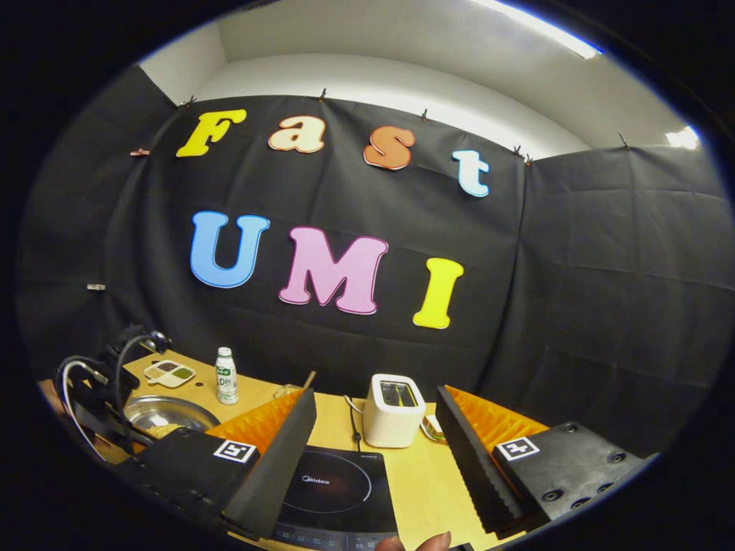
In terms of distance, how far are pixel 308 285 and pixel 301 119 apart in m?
0.893

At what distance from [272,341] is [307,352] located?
0.485 ft

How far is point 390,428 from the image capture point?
0.466m

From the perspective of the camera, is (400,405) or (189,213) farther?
(189,213)

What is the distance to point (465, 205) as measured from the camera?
3.275 ft

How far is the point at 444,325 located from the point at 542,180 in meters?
0.970

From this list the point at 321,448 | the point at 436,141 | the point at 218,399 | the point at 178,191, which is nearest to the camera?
the point at 321,448

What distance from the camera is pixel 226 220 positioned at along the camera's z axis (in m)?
0.859

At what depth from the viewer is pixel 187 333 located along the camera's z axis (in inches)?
31.91

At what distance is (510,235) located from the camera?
3.361 ft

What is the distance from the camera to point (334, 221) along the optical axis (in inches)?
36.88

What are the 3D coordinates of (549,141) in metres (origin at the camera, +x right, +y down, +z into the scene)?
(1.642, -1.412, 1.457)

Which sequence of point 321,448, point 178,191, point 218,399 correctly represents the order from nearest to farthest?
point 321,448 < point 218,399 < point 178,191

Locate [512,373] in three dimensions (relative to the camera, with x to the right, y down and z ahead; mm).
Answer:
(623, 479, 848)

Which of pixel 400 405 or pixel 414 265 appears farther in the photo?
pixel 414 265

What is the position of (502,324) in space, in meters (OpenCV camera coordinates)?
(0.622, 0.256, 0.992)

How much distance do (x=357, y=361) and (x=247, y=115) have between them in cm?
137.9

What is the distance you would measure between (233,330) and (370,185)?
87.6 centimetres

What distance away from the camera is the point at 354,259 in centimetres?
93.7

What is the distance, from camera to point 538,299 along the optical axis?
33.50 inches

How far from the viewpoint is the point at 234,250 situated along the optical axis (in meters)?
0.877

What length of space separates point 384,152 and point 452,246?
0.567 metres
